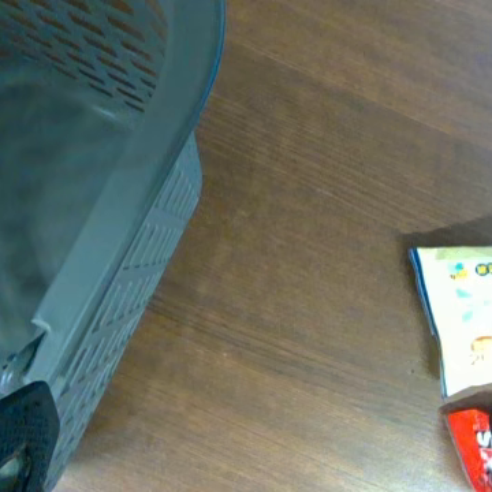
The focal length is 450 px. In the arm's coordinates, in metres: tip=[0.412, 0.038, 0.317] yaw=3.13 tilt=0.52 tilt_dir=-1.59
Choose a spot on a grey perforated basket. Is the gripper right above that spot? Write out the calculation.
Grey perforated basket: at (22, 101)
Going straight down, the gripper lands at: (275, 304)
Offset right in the image ≈ -0.232 m
Offset up in the image ≈ 0.184 m
Image right, in the arm's axes = (cos(yaw), sin(yaw)) = (cos(3.13), sin(3.13)) = (-1.000, 0.012)
Image up, in the arm's axes = (-sin(yaw), cos(yaw)) = (-0.012, -1.000)
Move = offset right × image right + offset up × image up = -0.232 × (-1.000, 0.012) + 0.184 × (-0.012, -1.000) = (0.230, -0.187) m
Target = tip + move = (0.412, 0.038) + (0.230, -0.187) = (0.642, -0.149) m
Distance to move = √(0.230² + (-0.187)²) = 0.296 m
Lined up (within 0.02 m)? 0.296 ≥ 0.02, so no
